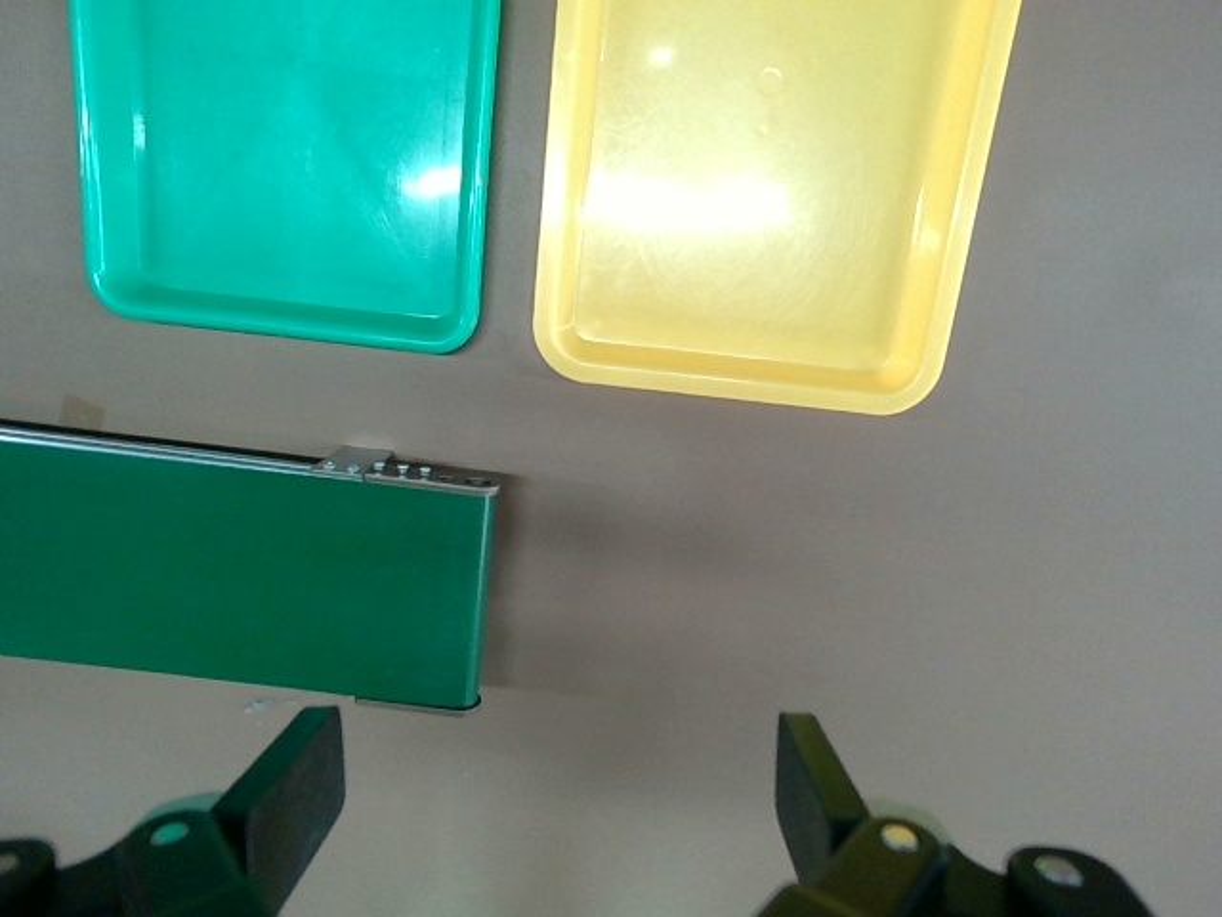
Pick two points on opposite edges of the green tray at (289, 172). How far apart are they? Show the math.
Physical span ≈ 25.3 cm
Edge pixels: (81, 176), (487, 176)
Apparent span = 487 − 81 = 406 px
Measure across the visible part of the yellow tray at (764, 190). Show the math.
Physical span ≈ 26.6 cm
Edge pixels: (544, 174), (976, 210)
Apparent span = √((976 − 544)² + (210 − 174)²) = 433 px
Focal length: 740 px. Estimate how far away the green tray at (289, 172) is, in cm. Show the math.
Depth = focal length × physical span ÷ apparent span = 740 × 25.3 ÷ 406 = 46.1 cm
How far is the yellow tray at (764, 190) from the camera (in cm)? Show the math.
Depth = focal length × physical span ÷ apparent span = 740 × 26.6 ÷ 433 = 45.5 cm
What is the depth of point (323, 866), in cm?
61.3
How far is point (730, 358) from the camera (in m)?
0.499
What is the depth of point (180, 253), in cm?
48.8
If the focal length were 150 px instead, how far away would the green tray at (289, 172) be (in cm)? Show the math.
Depth = focal length × physical span ÷ apparent span = 150 × 25.3 ÷ 406 = 9.3 cm
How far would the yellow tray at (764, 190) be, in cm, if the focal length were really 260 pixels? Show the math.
Depth = focal length × physical span ÷ apparent span = 260 × 26.6 ÷ 433 = 16.0 cm
